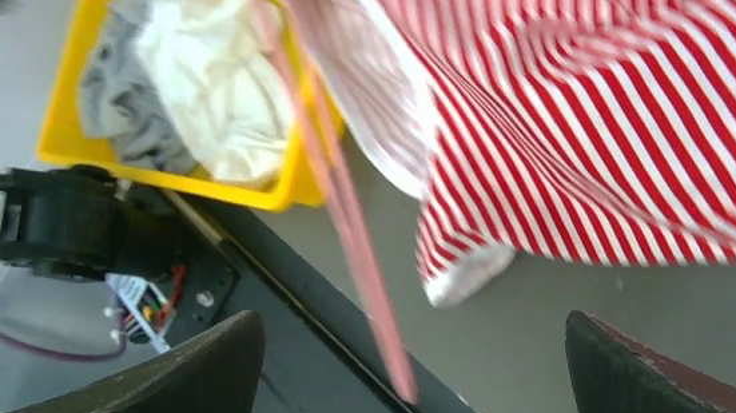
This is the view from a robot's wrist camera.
Q: If the camera swivels sideways, in which direction, right or left, is the striped fabric seen at 643,86 lost before it is ever centred?
A: left
Q: After a pan to centre the striped fabric seen at 643,86 that goes twice as far as needed, on which side of centre does the striped fabric seen at 643,86 end up, left or right?
A: left
